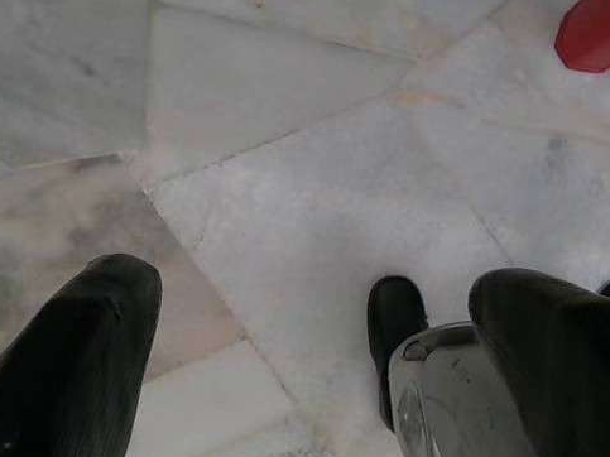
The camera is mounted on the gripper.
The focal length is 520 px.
real distance pixel x=254, y=136 to pixel x=526, y=191: 0.34 meters
pixel x=3, y=81 to pixel x=380, y=200 dist: 0.52 meters
depth to pixel x=9, y=70: 0.67 meters
pixel x=596, y=67 range from camera: 0.60 meters
range to pixel x=450, y=119: 0.63 meters
distance pixel x=9, y=70 to pixel x=450, y=119: 0.58 meters
